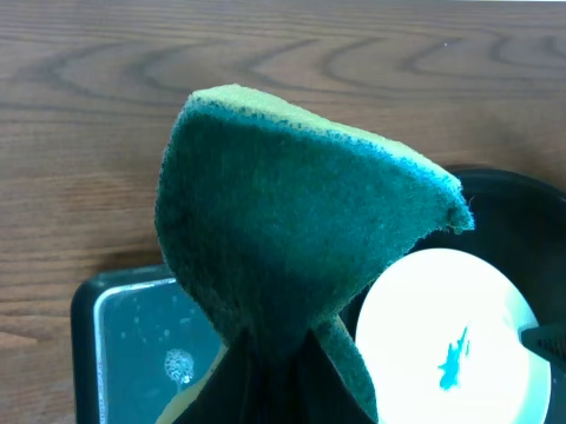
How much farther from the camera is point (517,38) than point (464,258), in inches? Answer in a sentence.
Behind point (464,258), at a greater camera distance, sits point (517,38), by 6.0 in.
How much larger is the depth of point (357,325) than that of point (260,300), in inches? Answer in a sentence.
Point (357,325) is farther from the camera than point (260,300) by 9.4 in.
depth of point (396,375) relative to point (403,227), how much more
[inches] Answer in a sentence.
Measured from the camera, point (396,375) sits behind point (403,227) by 9.8 in.
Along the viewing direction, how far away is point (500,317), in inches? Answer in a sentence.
Point (500,317) appears at a camera distance of 14.5 in.
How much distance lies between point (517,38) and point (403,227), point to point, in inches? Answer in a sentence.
Between point (517,38) and point (403,227), the distance is 22.6 in.
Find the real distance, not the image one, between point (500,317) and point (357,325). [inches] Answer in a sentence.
Measured in 3D, the distance from point (500,317) to point (357,325) is 6.0 in.
